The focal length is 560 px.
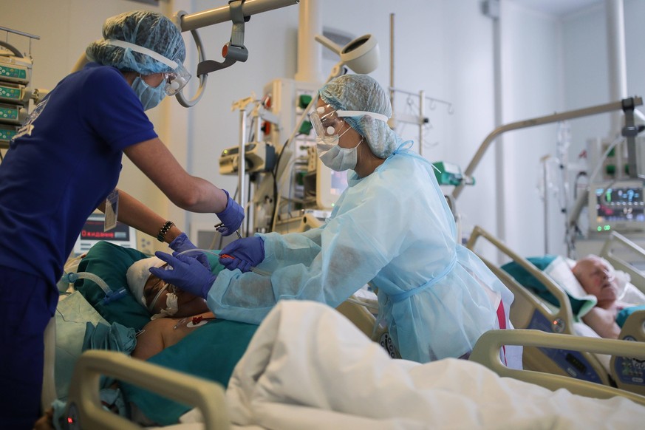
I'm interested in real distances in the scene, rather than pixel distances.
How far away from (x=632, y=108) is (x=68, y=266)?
3606mm

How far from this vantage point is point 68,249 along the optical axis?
132 cm

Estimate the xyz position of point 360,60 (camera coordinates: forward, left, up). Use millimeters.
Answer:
(2830, -193, 775)

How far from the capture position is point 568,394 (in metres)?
1.15

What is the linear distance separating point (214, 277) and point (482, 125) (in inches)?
241

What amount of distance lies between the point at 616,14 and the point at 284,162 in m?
4.78

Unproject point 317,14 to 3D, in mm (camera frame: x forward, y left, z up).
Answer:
(4957, 46, 1768)

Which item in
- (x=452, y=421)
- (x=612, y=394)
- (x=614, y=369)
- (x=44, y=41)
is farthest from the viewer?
(x=44, y=41)

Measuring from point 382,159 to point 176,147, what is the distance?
335 centimetres

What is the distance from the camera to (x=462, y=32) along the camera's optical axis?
6.96 meters

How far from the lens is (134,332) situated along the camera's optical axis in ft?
5.60

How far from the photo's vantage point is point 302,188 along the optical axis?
4.21 metres

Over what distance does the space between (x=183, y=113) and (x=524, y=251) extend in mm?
4667

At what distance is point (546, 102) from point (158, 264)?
22.9 ft

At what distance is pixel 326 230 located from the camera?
1617mm

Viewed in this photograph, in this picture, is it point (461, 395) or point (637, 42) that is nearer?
point (461, 395)

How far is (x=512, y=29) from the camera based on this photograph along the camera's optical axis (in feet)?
24.1

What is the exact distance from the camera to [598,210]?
210 inches

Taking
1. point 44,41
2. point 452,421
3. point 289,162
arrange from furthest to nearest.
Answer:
point 44,41, point 289,162, point 452,421

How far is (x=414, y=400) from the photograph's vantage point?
906mm

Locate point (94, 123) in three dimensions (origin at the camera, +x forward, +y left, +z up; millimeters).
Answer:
(1252, 506, 203)

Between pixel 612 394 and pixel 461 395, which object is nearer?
pixel 461 395

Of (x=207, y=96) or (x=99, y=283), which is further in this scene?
(x=207, y=96)
